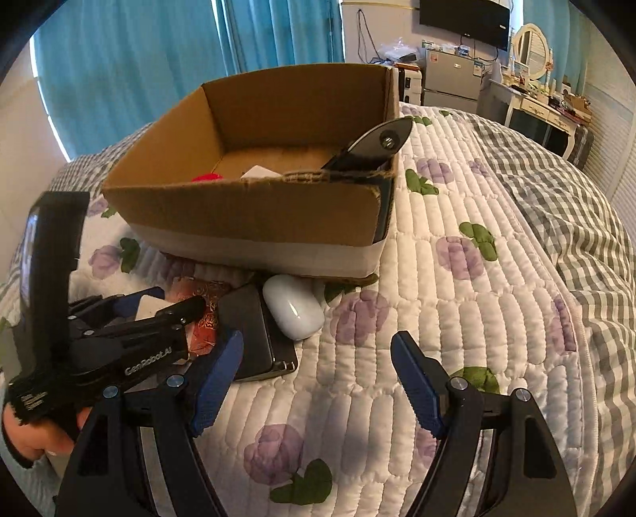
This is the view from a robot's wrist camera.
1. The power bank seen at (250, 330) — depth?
6.1 inches
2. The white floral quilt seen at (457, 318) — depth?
5.6 inches
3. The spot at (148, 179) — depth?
7.1 inches
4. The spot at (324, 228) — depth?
4.9 inches
